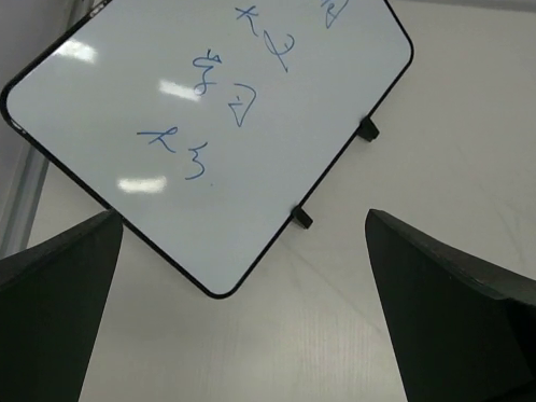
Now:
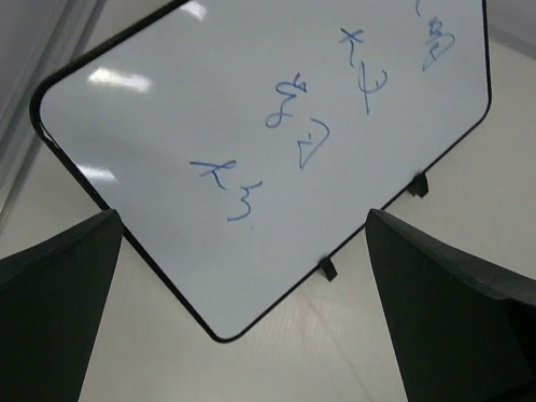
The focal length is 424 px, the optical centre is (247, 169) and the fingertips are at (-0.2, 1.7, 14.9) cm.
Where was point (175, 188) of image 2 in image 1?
[130, 156]
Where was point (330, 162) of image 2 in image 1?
[267, 118]
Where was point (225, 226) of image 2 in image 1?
[185, 185]
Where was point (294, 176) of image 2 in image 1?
[235, 134]
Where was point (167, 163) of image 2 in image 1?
[118, 135]
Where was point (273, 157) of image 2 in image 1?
[211, 120]
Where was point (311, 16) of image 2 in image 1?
[205, 3]
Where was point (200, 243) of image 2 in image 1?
[167, 202]
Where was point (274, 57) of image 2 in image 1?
[184, 39]
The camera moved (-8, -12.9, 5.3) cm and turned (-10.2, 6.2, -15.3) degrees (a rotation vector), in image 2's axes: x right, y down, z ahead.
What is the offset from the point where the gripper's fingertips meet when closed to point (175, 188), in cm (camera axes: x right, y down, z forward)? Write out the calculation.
Same point in image 1: (130, 156)
Lens distortion: small
Without the rotation = (130, 156) rotated by (10.2, -6.2, 15.3) degrees = (94, 39)
Shift in y = 39 - 188 = -149 px
Pixels from centre = 39 - 169 = -130 px
Depth = (focal length × move down - pixels from centre × move ahead) / shift = (424 × (-12.9) - (-130) × 5.3) / (-149) = (-5469.6 - (-689)) / (-149) = -4780.6 / (-149) = 32.1 cm
Right of the camera = (x - centre x) × depth / focal length = (175 - 247) × 32.1 / 424 = -5.5 cm
Down from the camera = (y - centre y) × depth / focal length = (188 - 169) × 32.1 / 424 = 1.4 cm
Offset = (right, down, depth) - fingertips = (-5.5, 1.4, 32.1) - (-0.2, 1.7, 14.9) = (-5.3, -0.3, 17.2) cm
Would the fingertips close on that exact spot? no
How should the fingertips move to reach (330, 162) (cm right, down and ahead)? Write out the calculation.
Same point in image 1: (267, 118)
Lens distortion: small
Without the rotation = (267, 118) rotated by (10.2, -6.2, 15.3) degrees = (245, 41)
Shift in y = 41 - 162 = -121 px
Pixels from centre = 41 - 169 = -128 px
Depth = (focal length × move down - pixels from centre × move ahead) / shift = (424 × (-12.9) - (-128) × 5.3) / (-121) = (-5469.6 - (-678.4)) / (-121) = -4791.2 / (-121) = 39.6 cm
Right of the camera = (x - centre x) × depth / focal length = (330 - 247) × 39.6 / 424 = 7.8 cm
Down from the camera = (y - centre y) × depth / focal length = (162 - 169) × 39.6 / 424 = -0.7 cm
Offset = (right, down, depth) - fingertips = (7.8, -0.7, 39.6) - (-0.2, 1.7, 14.9) = (8.0, -2.4, 24.7) cm
Would the fingertips close on that exact spot? no
